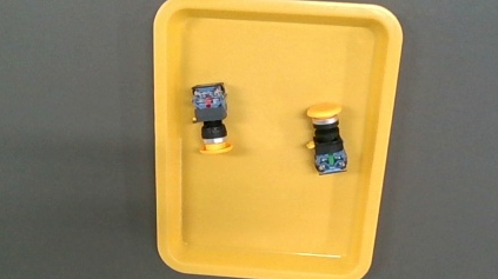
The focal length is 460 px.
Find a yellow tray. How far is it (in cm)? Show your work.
Location: (252, 213)
Edge pixels: (263, 278), (280, 0)
Size in pixels = √((280 − 263)² + (278 − 0)²) = 279 px
True size ≈ 33.2 cm
Distance from the camera = focal length × true size / size in pixels = 460 × 33.2 / 279 = 54.7 cm
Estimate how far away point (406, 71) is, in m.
0.51
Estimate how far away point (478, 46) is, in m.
0.50
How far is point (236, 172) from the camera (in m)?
0.56
